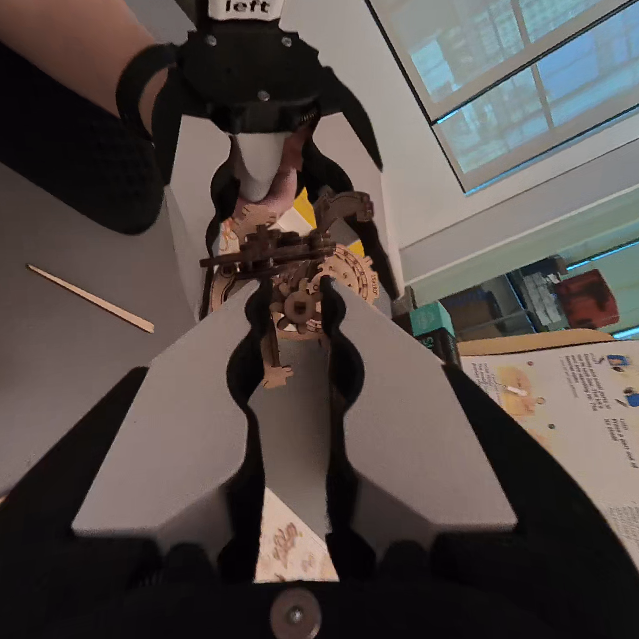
1. How far is the surface at (x=426, y=632) from where the picture was taken?
(A) 2.4cm
(B) 3.4cm
(C) 4.9cm
(D) 7.1cm
(C)
2. What's the depth of the surface at (x=233, y=353) in this frame?
(A) 5.5cm
(B) 9.8cm
(B)
3. what is distance between the surface at (x=387, y=628) and the surface at (x=173, y=385)
(A) 1.3cm
(B) 2.7cm
(C) 5.9cm
(D) 0.6cm
(C)
4. How far off is the surface at (x=173, y=385) from whoever took this picture?
(A) 8.8cm
(B) 5.7cm
(A)
5. Does the surface at (x=387, y=628) fall at a range of less than 3.2cm from the camera?
(A) No
(B) Yes
(A)
